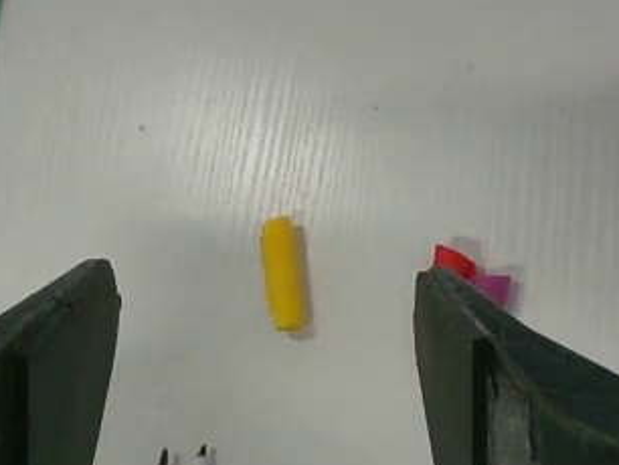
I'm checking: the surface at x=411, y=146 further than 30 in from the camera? no
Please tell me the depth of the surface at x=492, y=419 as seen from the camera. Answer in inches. 3.5 in
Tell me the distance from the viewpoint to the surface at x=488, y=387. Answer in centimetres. 9.0 cm
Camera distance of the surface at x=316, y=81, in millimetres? 318 mm
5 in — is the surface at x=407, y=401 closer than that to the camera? no
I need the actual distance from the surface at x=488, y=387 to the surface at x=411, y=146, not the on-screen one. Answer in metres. 0.213 m
